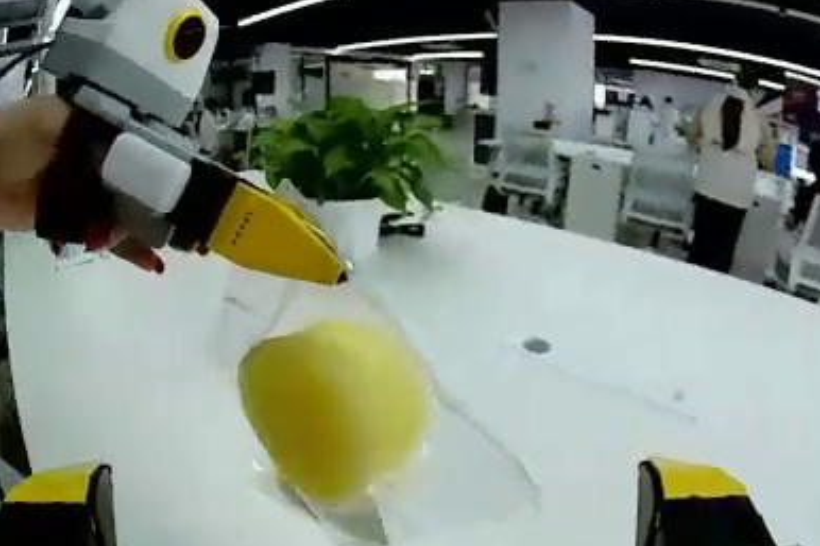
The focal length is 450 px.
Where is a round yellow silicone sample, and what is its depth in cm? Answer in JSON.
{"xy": [336, 398], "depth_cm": 16.0}
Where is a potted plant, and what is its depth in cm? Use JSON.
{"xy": [355, 158], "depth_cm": 78.3}
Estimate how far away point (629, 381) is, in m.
0.50
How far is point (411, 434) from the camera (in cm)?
16.6
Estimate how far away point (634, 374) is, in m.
0.51
